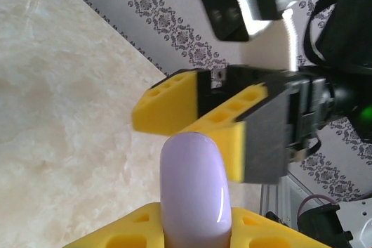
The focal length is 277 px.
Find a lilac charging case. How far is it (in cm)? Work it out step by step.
Location: (193, 197)
Endpoints: (160, 211), (230, 208)
Size in pixels = sqrt((230 - 160)^2 + (211 - 208)^2) = 70 px
Physical size ≈ 1.9 cm
Distance from the camera = focal length * physical size / size in pixels = 277 * 1.9 / 70 = 7.5 cm
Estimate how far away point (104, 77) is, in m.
0.51
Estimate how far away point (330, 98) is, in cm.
22.2
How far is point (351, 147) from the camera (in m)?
0.70
